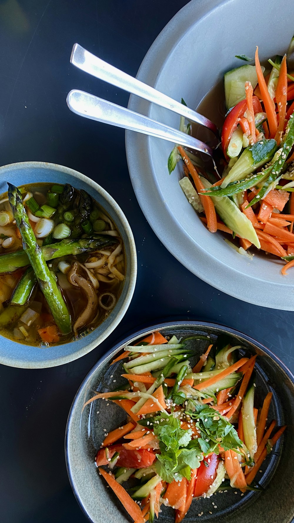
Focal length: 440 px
Does the cilantro sprig located at (175, 449) measure less than 0.05 metres from side to side?
A: Yes B: No
-> A
how long the asparagus spear located at (39, 263) is?
A: 0.228 metres B: 0.132 metres C: 0.395 metres
-> B
Depth-wise, which is further back, the spoon handle located at (132, 85) or the cilantro sprig located at (175, 449)?
A: the cilantro sprig B: the spoon handle
-> A
